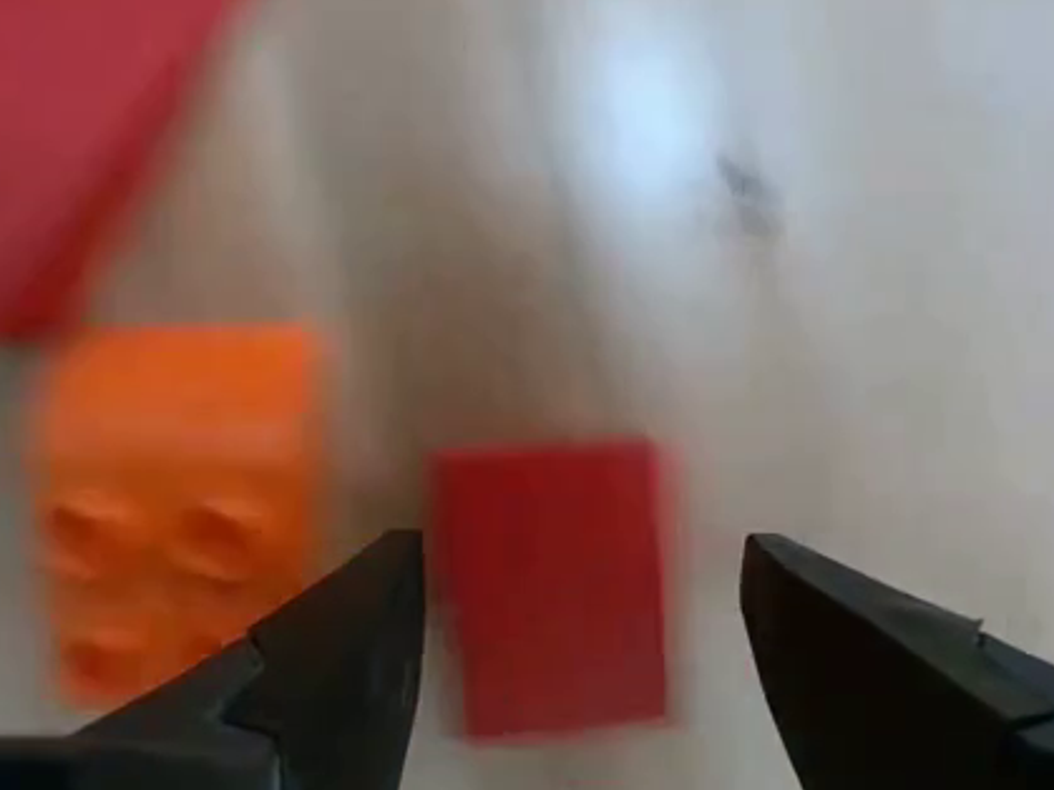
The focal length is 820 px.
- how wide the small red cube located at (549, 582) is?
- 30 mm
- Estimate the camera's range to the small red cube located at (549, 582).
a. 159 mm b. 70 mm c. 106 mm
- c.
